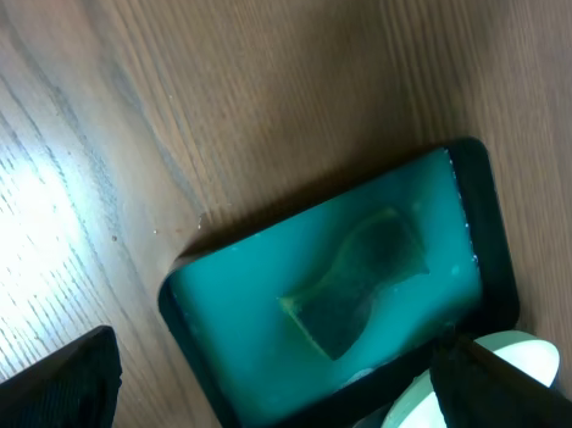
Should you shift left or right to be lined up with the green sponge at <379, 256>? right
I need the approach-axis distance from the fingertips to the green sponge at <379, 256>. About 19.5 cm.
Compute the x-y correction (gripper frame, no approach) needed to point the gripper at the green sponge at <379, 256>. Right 8.3 cm, down 9.9 cm.
